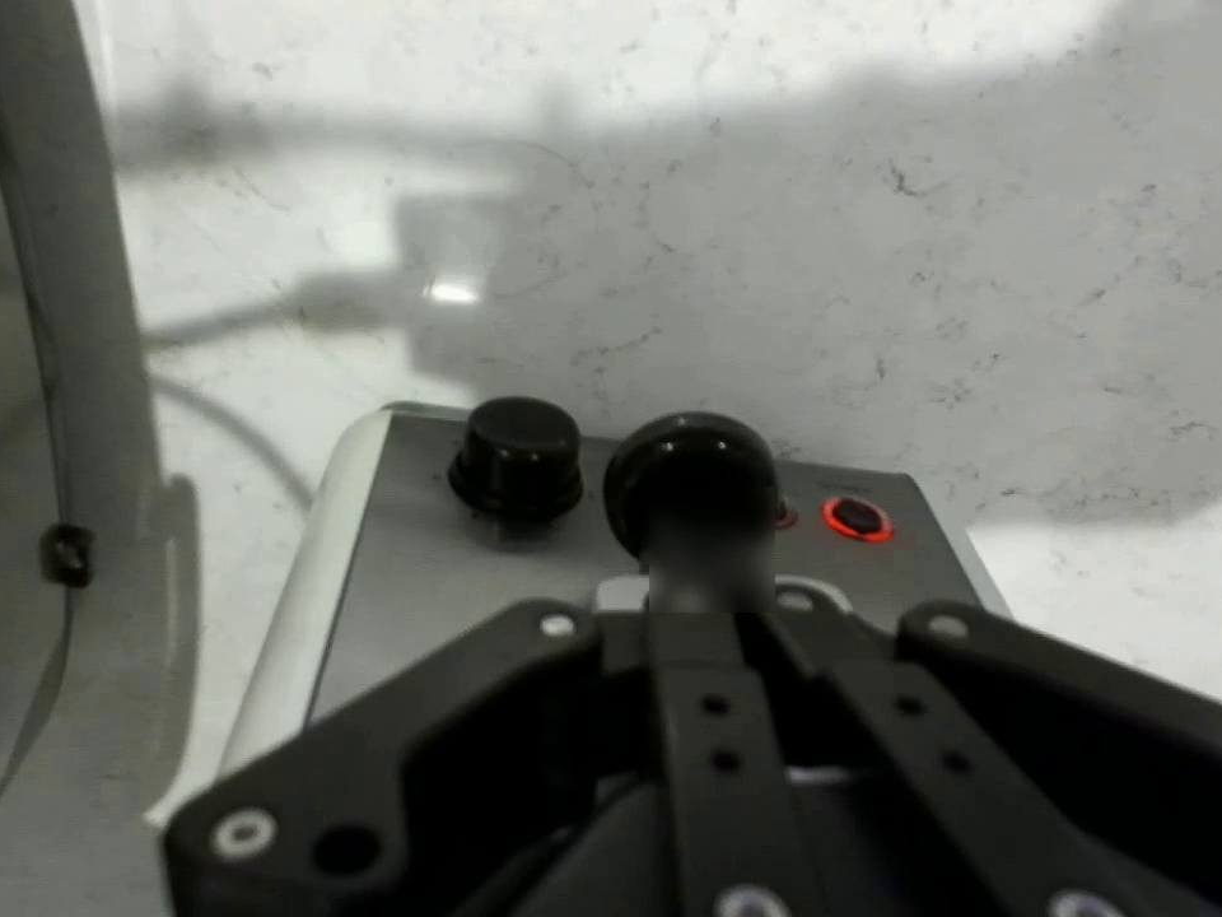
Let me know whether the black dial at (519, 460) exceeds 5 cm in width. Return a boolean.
False
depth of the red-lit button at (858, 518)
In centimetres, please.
21.0
